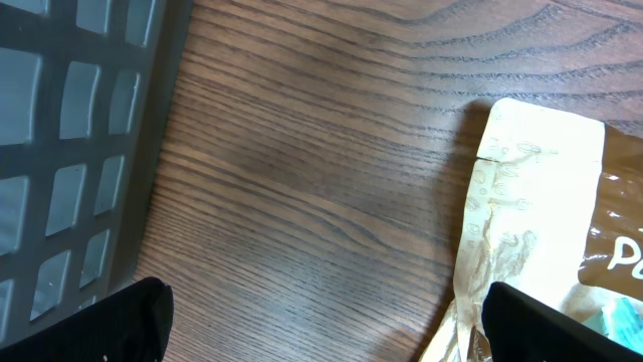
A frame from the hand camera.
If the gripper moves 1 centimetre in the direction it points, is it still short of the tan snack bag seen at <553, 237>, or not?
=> Yes.
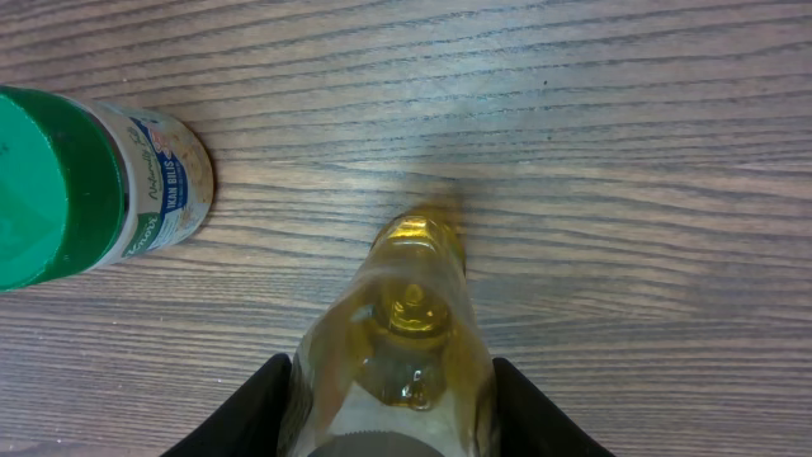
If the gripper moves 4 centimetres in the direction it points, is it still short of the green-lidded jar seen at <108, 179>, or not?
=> Yes.
